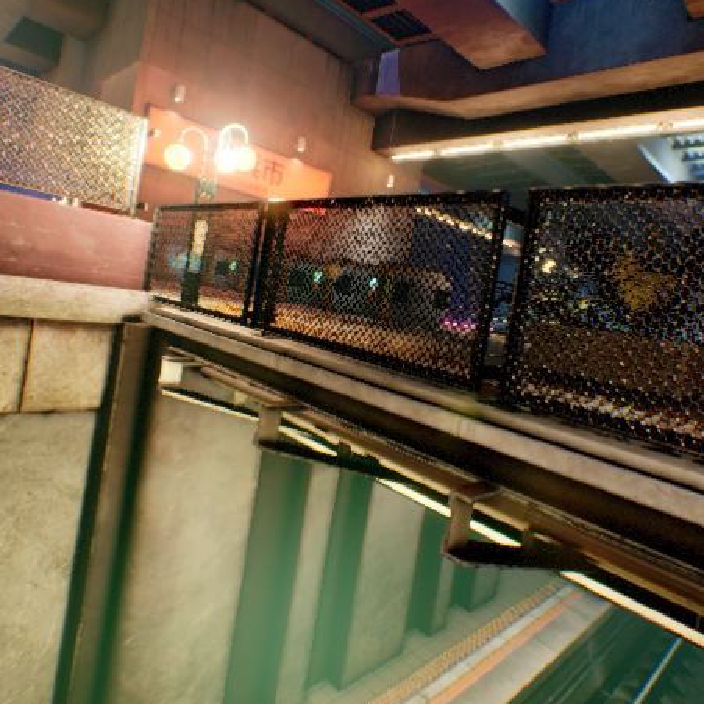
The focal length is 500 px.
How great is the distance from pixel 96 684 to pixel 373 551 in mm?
4347

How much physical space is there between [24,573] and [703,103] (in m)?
15.6

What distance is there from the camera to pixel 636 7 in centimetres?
1091

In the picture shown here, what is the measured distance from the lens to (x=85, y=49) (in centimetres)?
1672

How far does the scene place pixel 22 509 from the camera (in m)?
5.87

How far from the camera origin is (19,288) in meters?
5.17

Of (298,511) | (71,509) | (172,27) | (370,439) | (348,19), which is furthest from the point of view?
(348,19)

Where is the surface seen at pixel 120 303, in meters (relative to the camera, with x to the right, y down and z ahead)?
(-2.70, -0.60, 5.88)

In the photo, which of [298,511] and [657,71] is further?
[657,71]

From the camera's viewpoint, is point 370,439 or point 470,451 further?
point 370,439

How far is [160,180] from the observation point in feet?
45.6

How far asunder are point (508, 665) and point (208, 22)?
17.7 metres

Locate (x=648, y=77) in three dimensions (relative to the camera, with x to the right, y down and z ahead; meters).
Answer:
(7.23, -6.71, 11.38)

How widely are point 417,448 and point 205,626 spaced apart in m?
5.14

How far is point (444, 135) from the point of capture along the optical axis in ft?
54.3

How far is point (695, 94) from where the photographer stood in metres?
11.3

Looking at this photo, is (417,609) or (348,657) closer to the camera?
(348,657)

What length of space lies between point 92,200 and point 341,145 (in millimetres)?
13842

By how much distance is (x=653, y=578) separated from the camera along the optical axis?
8.68 ft

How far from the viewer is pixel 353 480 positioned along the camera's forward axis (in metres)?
8.92

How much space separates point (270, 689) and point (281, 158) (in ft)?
46.4

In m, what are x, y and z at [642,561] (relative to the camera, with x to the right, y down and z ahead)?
(1.52, 1.07, 2.70)

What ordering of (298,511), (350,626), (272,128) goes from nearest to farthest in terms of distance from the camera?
(298,511) → (350,626) → (272,128)
